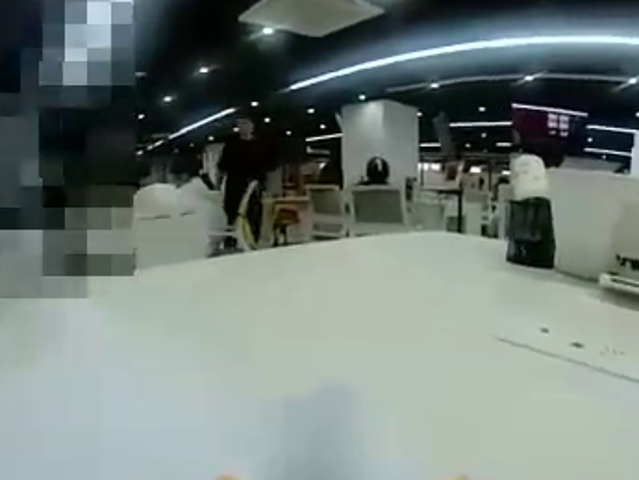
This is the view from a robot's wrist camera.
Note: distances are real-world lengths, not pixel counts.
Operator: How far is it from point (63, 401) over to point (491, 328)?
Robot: 30.0 cm
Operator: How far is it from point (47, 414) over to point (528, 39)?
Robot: 423.2 cm
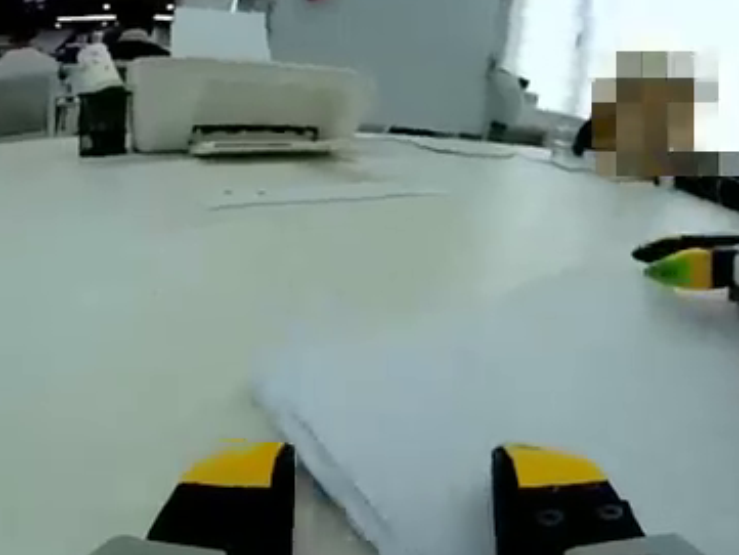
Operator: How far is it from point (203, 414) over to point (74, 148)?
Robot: 68.7 cm
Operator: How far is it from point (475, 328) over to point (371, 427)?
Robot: 9.8 cm
